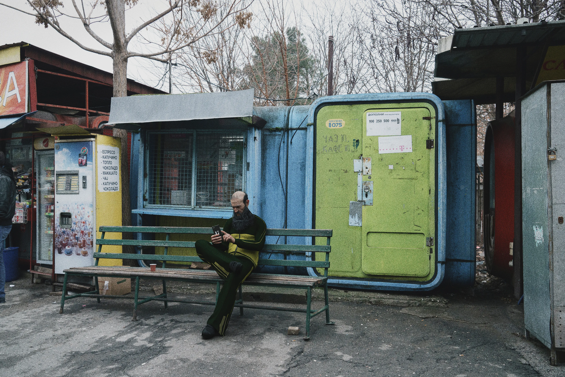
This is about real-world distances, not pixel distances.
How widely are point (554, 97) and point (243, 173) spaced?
13.0 feet

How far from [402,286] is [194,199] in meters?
3.28

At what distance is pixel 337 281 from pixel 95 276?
3.08m

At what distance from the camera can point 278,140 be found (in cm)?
595

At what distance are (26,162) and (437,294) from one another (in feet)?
22.7

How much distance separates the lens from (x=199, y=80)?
14953 mm

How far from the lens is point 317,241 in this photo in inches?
213

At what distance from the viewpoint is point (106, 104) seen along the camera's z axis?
9109mm

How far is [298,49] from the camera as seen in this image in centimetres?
1254

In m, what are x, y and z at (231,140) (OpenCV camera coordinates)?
(-0.78, -0.73, 6.15)

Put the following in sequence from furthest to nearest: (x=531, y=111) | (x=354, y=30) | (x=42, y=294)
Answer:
1. (x=354, y=30)
2. (x=42, y=294)
3. (x=531, y=111)

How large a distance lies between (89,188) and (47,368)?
3036 millimetres

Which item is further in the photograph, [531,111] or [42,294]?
[42,294]

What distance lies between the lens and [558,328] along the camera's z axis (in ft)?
10.3

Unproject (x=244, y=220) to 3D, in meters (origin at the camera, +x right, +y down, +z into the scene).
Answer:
(-0.40, 0.34, 4.26)

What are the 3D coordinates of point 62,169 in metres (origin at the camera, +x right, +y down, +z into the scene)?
(-3.28, -0.29, 6.00)

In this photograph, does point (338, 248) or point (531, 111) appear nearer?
point (531, 111)

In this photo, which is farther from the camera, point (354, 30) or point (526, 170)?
point (354, 30)

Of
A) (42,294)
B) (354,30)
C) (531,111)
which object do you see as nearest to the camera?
(531,111)

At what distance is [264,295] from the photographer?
5371 millimetres

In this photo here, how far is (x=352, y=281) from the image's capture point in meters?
5.27

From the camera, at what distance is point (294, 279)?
13.6ft

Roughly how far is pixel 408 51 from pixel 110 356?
32.4ft
